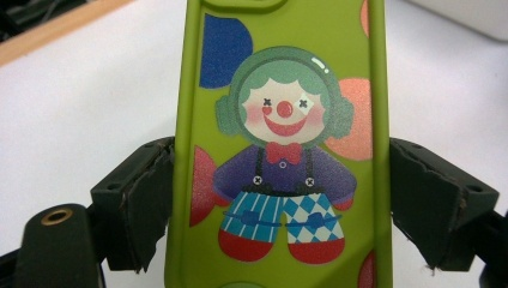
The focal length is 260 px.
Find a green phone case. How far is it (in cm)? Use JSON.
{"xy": [280, 223], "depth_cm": 8.2}
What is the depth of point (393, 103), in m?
0.217
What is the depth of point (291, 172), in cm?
8.4
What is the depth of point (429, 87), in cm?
22.2
